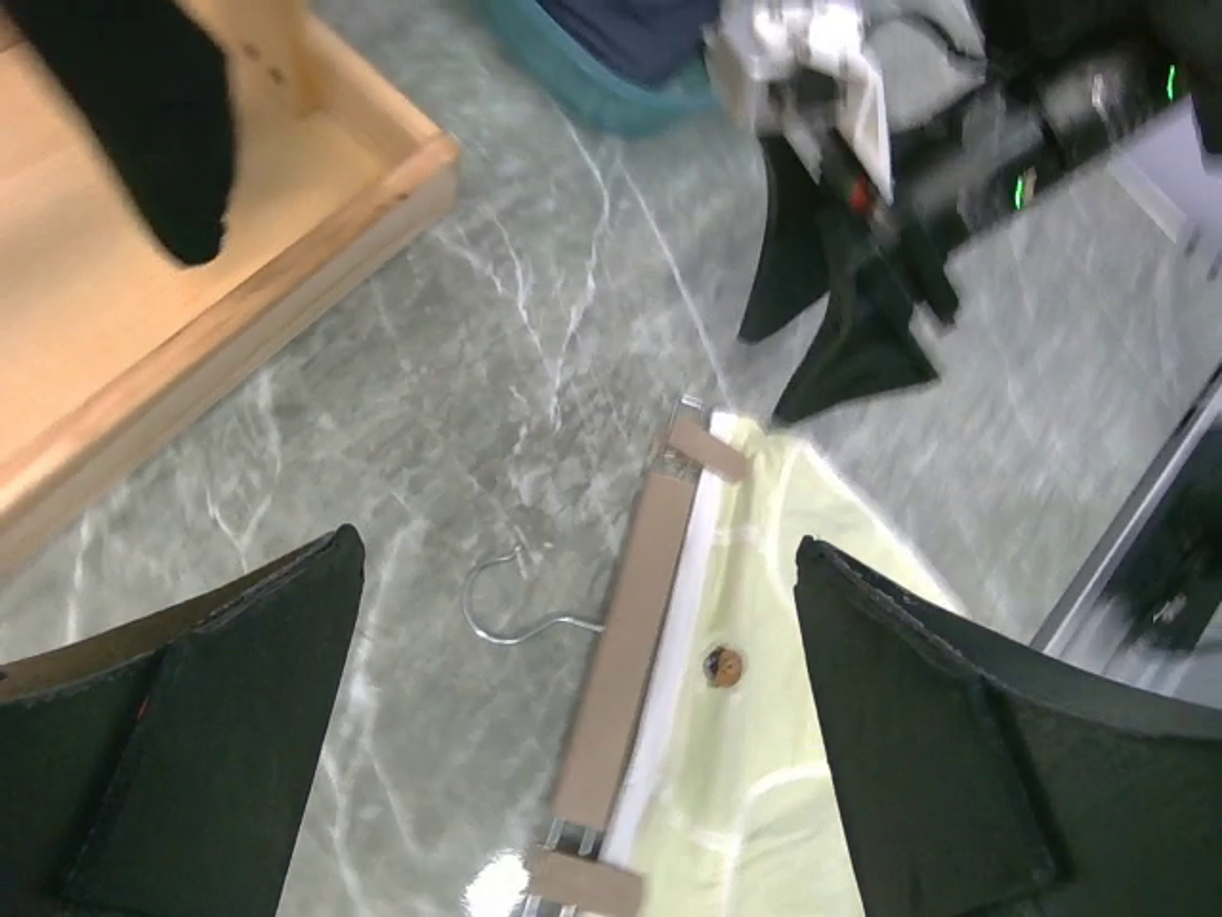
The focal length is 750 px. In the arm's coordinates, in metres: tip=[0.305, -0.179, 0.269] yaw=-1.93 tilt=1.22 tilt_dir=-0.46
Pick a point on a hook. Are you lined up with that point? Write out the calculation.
Hook: at (485, 635)
Spot straight below the gripper: (472, 651)
Offset right in the picture ≈ 0.006 m
Offset up in the picture ≈ 0.009 m
Picture right, in the arm's axes = (cos(yaw), sin(yaw)) = (cos(-1.93), sin(-1.93)) = (-0.352, -0.936)
Picture up, in the arm's axes = (-sin(yaw), cos(yaw)) = (0.936, -0.352)
Move = offset right · picture right + offset up · picture up = 0.006 · (-0.352, -0.936) + 0.009 · (0.936, -0.352) = (0.006, -0.009) m
Goal = tip + move = (0.305, -0.179) + (0.006, -0.009) = (0.311, -0.188) m
Length of the move = √(0.006² + (-0.009)²) = 0.011 m
Lined up (within 0.02 m)? 0.011 < 0.02, so yes
